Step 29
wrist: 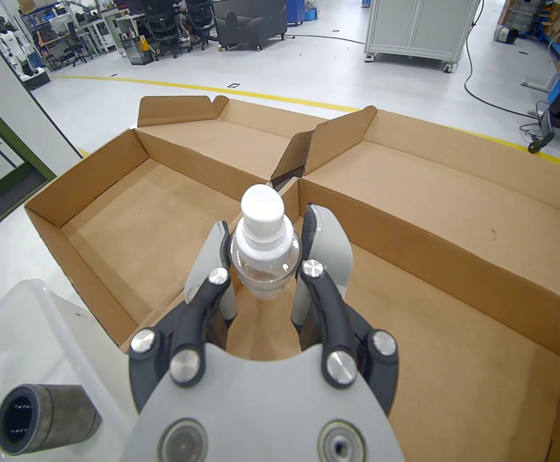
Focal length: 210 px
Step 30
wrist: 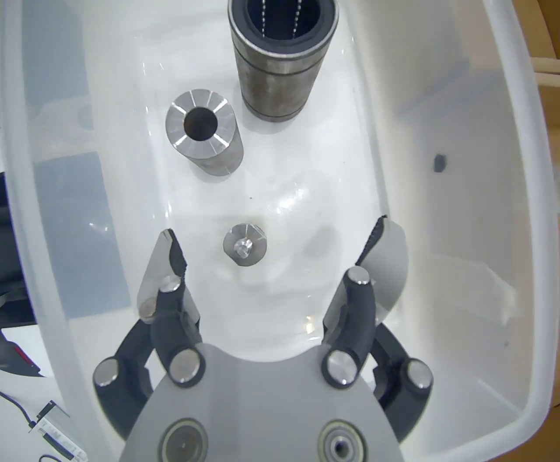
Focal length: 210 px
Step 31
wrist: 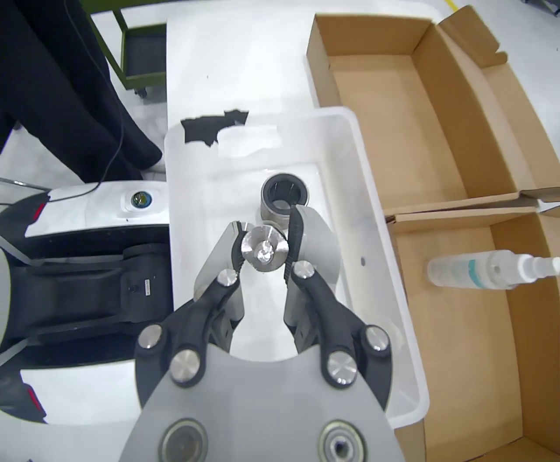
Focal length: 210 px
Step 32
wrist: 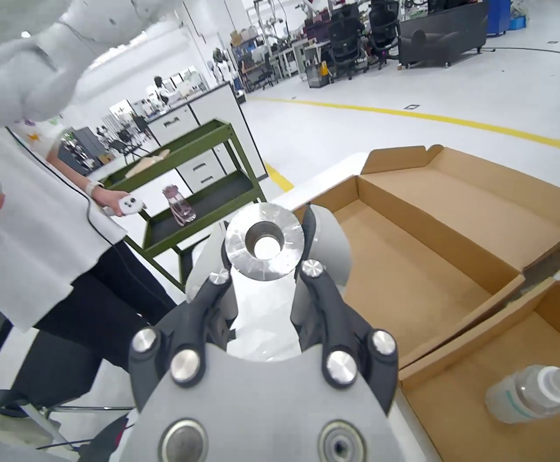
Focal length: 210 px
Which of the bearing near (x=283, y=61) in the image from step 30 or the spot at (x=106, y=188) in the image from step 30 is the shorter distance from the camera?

the bearing near (x=283, y=61) in the image from step 30

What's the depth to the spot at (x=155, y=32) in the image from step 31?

0.96 metres

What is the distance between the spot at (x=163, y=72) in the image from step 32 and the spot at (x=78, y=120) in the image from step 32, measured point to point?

2.31 metres

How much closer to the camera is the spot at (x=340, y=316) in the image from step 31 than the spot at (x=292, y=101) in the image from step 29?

1.68 metres

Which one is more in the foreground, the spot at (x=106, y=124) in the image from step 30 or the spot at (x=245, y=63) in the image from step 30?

the spot at (x=245, y=63) in the image from step 30

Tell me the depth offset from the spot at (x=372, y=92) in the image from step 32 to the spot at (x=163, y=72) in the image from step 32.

2.28 metres

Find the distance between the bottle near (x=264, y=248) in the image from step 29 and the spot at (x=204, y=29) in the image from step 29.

4.79 metres

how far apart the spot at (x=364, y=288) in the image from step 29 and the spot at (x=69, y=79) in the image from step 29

6.02 metres

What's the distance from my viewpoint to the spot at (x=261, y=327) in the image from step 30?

0.17 metres

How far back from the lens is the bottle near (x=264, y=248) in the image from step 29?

0.09 metres

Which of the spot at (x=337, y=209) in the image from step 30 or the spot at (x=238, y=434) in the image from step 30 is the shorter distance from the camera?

the spot at (x=238, y=434) in the image from step 30

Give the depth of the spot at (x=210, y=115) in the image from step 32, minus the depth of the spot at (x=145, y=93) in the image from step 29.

-0.64 metres

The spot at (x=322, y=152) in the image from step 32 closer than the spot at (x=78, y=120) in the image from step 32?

yep

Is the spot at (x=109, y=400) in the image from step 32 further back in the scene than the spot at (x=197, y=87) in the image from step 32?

nope

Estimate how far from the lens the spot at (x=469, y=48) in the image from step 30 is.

0.08 metres

